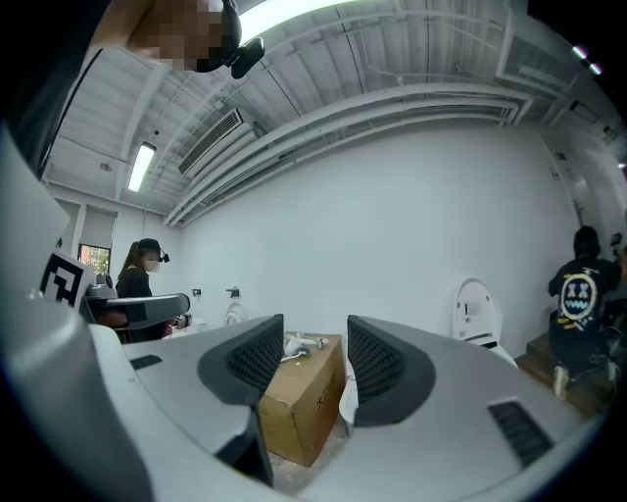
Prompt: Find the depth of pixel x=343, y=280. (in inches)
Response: 51 in

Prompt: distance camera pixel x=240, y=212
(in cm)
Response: 205 cm

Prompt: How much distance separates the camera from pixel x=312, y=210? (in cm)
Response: 154 cm

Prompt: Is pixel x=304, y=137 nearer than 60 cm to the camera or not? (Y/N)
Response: N

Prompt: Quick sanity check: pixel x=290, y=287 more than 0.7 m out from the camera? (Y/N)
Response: Y

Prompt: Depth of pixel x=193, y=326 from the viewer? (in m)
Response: 1.74 m

